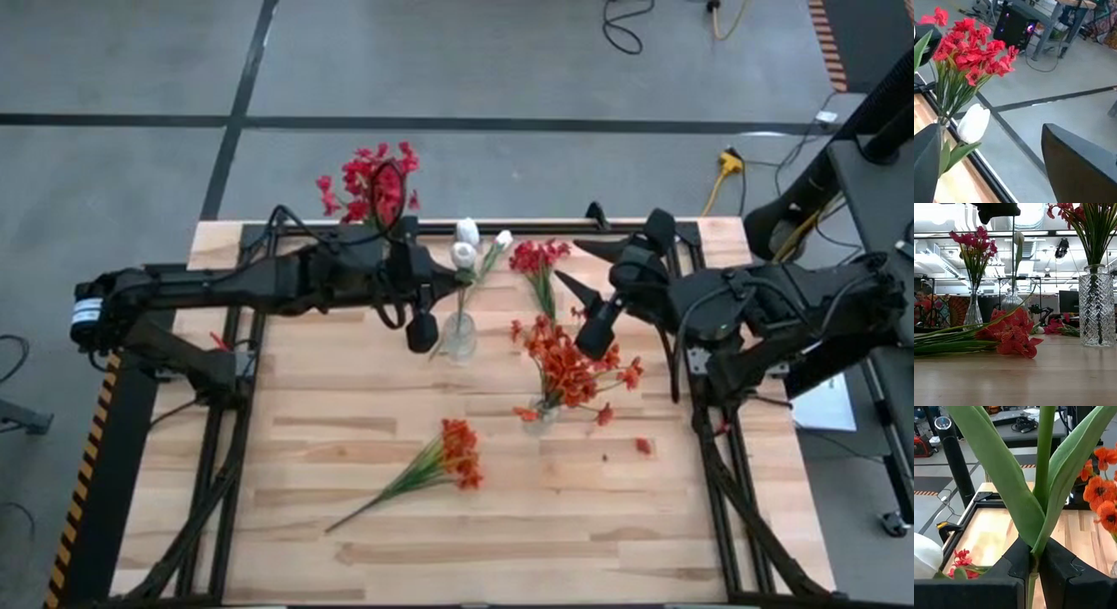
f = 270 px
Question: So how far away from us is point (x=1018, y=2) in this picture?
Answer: 348.8cm

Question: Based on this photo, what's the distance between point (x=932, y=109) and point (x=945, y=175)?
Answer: 23.5cm

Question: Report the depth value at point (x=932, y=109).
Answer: 77.0cm

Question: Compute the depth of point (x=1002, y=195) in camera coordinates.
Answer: 61.2cm

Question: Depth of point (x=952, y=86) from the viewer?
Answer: 45.7cm

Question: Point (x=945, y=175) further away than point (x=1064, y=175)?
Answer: Yes

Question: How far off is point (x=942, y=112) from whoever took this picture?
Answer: 50.5cm

